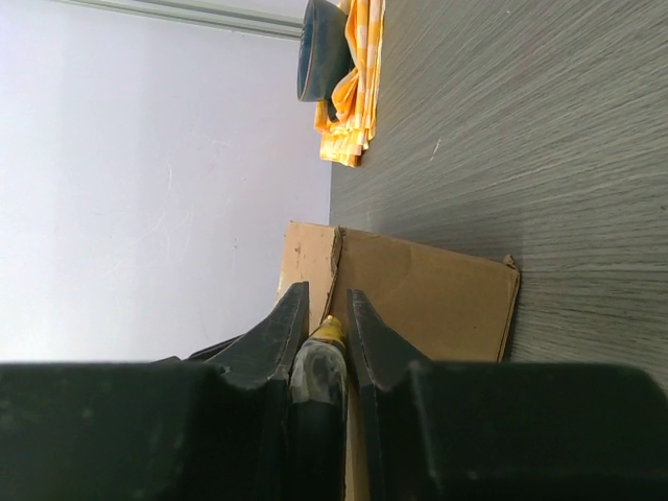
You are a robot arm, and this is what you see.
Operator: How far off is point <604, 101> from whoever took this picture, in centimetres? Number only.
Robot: 17.6
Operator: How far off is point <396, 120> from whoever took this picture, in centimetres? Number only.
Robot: 43.3
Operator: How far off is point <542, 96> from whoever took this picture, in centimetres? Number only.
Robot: 21.5
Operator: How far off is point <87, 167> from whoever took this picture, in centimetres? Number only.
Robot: 73.1
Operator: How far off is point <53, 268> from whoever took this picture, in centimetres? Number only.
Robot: 72.2
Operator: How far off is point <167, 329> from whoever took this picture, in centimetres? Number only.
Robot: 76.2
